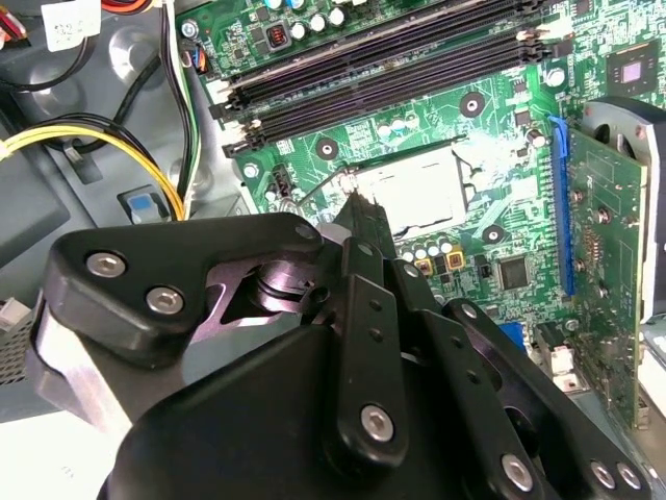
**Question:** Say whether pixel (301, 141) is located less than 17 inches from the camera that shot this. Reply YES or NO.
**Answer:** YES

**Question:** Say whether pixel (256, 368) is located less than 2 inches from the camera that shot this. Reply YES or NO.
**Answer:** NO

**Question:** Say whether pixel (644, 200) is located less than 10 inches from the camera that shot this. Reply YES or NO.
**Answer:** YES

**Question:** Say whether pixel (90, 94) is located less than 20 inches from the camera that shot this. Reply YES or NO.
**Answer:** YES

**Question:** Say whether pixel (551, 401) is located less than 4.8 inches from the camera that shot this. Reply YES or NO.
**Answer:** YES

